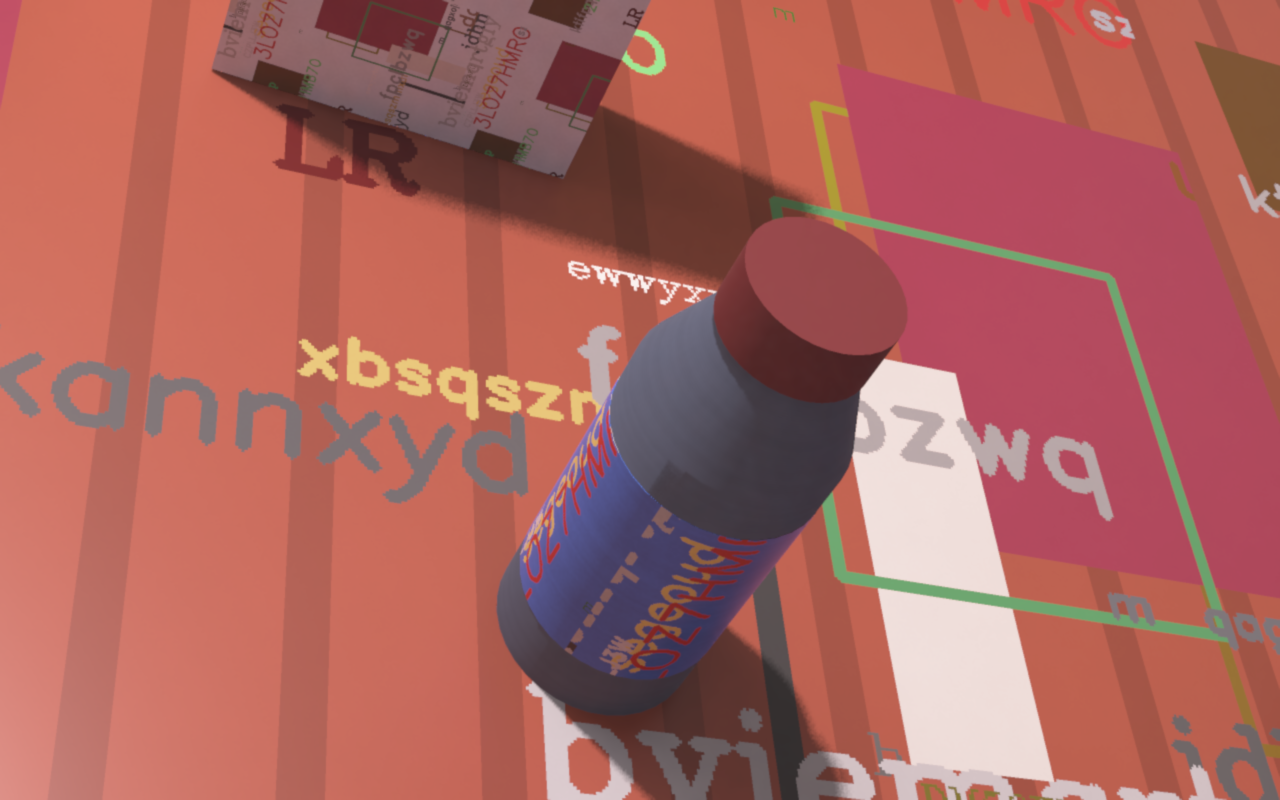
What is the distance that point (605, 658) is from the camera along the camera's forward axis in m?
0.35

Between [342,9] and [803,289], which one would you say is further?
[342,9]

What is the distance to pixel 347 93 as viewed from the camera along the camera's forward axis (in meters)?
0.44

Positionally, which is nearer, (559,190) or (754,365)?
(754,365)

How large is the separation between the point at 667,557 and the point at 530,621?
1.75 inches

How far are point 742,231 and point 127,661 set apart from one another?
0.21 metres

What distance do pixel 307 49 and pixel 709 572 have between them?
7.04 inches

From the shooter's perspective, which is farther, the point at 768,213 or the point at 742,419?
the point at 768,213

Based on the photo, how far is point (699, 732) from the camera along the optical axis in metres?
0.38

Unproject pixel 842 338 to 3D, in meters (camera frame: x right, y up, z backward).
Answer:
(0.033, 0.010, -0.297)

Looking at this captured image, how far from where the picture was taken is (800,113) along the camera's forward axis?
0.52 meters

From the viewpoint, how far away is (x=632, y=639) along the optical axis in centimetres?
34.7

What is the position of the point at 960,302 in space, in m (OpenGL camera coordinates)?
(0.086, 0.026, -0.493)

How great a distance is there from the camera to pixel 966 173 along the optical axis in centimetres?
53.0

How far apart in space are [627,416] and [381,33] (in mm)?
151

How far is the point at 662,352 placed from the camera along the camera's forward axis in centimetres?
31.8

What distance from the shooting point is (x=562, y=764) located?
35.8cm
